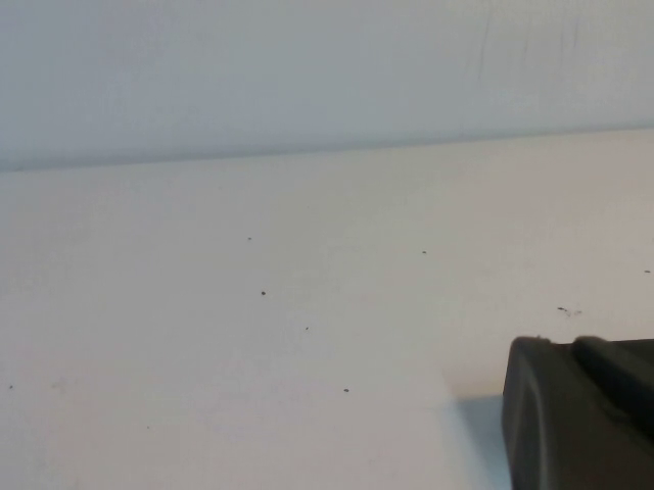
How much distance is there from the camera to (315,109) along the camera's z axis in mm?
738

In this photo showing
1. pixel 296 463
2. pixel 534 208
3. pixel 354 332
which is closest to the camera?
pixel 296 463

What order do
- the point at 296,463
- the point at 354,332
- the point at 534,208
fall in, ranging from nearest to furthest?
the point at 296,463
the point at 354,332
the point at 534,208

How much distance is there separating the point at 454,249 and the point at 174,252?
261mm

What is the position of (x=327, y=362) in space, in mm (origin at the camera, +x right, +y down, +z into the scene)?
(3, 78, 436)

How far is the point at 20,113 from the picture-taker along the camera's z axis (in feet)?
2.341

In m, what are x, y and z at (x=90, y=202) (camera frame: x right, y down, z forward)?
(-0.262, -0.057, 0.700)

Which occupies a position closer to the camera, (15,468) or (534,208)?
(15,468)

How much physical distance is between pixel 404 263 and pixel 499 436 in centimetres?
20.2

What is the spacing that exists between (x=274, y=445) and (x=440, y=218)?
12.38 inches

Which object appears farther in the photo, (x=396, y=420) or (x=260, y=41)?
(x=260, y=41)

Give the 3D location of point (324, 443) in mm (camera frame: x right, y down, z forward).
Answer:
(1, 115, 373)

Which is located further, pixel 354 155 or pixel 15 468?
pixel 354 155

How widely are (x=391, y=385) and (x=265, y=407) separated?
0.085 m

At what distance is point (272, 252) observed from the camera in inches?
22.58

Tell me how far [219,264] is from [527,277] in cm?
26.7

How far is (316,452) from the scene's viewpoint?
0.367 metres

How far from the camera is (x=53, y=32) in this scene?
26.28 inches

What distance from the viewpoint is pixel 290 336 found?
0.464 meters

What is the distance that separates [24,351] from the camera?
1.537ft

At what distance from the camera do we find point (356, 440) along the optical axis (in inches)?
14.68

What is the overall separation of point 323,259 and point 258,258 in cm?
6.1

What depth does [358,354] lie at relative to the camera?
44.1 cm
